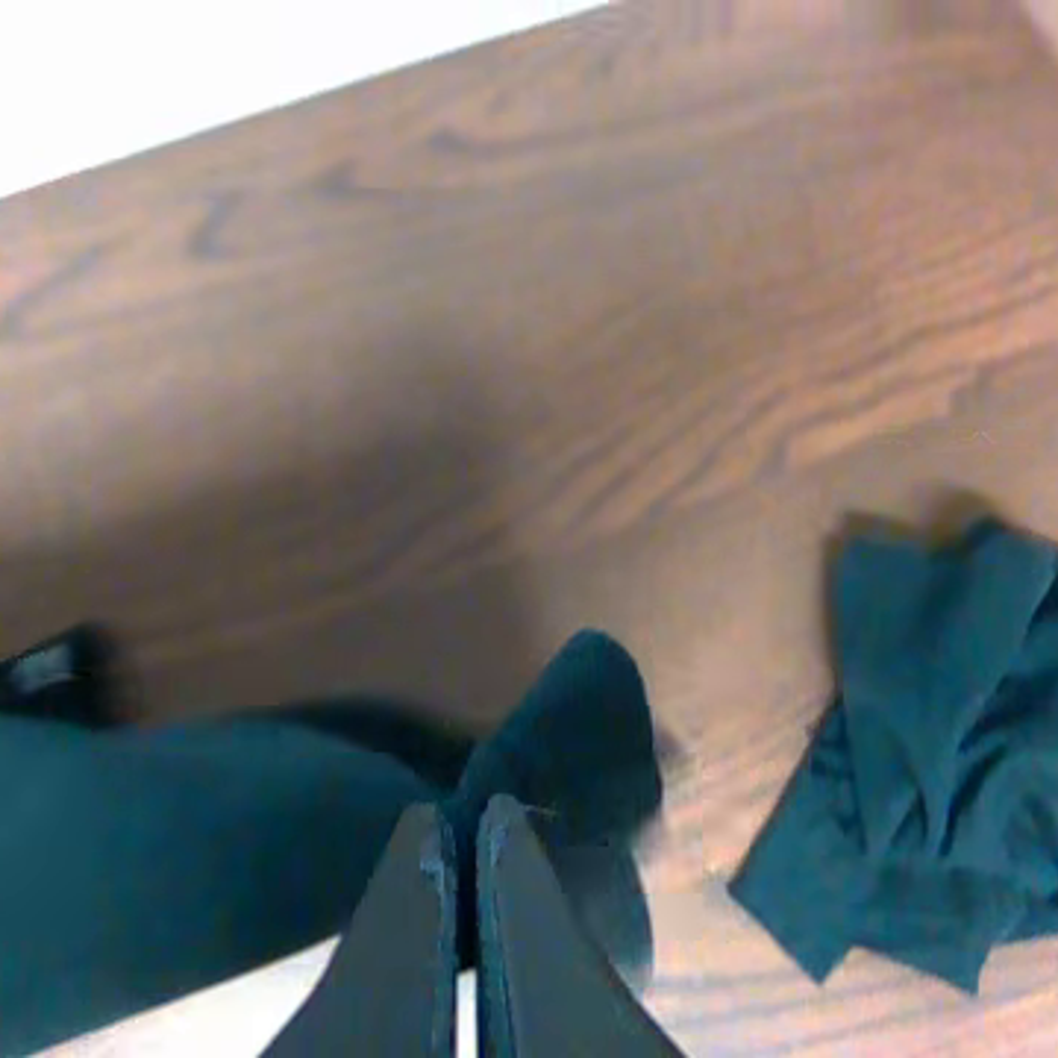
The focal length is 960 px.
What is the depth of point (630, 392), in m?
0.544
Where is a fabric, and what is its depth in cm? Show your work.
Pixel: (980, 827)
Edges: (933, 552), (987, 954)
Span in pixels = √((987 - 933)² + (954 - 552)²) = 406 px
True span ≈ 18.2 cm
Depth = focal length × true span / span in pixels = 960 × 18.2 / 406 = 43.0 cm
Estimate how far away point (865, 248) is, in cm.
56.2
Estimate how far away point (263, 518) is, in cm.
53.7
